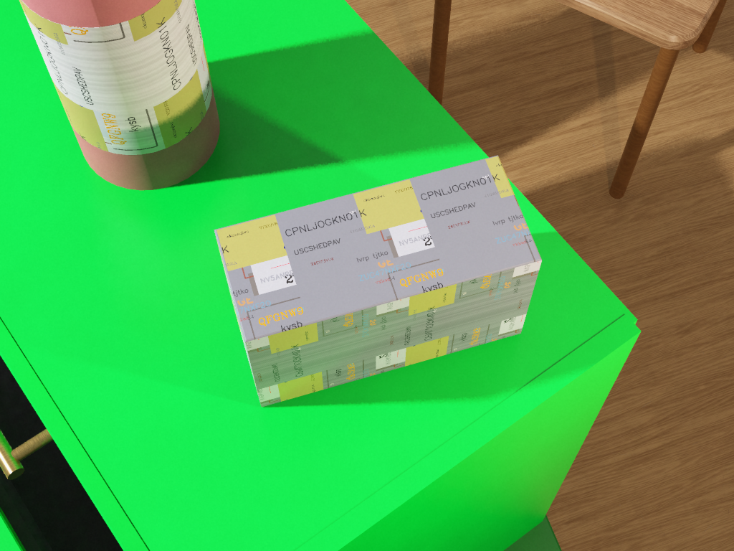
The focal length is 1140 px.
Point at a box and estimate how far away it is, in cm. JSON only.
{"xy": [379, 278], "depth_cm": 56.9}
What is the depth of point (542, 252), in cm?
68.0
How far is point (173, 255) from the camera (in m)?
0.680
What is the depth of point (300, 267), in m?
0.572
